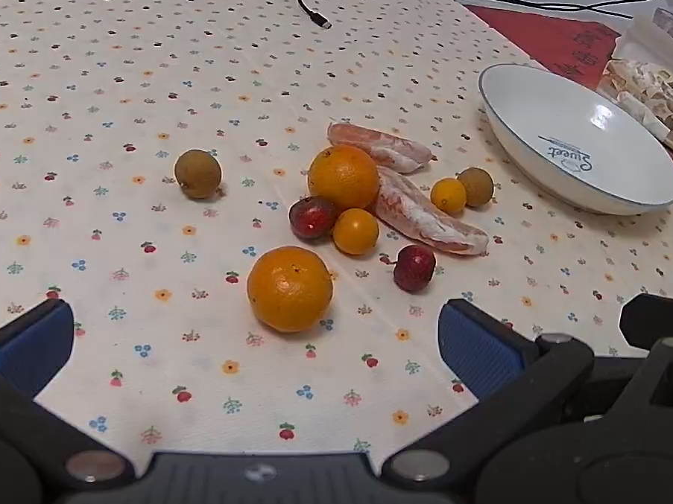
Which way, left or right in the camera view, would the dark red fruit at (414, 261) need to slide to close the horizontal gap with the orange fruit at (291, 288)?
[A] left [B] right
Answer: [A]
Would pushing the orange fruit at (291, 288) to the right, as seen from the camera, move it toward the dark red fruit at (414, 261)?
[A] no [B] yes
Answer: [B]
